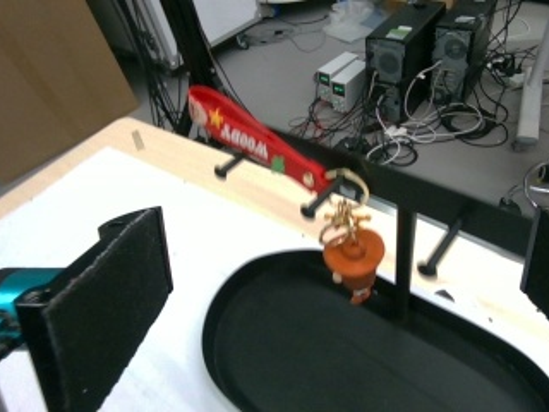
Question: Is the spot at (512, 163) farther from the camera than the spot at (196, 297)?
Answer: yes

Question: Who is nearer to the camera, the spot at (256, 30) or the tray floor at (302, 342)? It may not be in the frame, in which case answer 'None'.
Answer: the tray floor at (302, 342)

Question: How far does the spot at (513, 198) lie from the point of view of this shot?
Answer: approx. 1110 millimetres

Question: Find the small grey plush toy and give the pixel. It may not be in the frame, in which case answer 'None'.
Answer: None

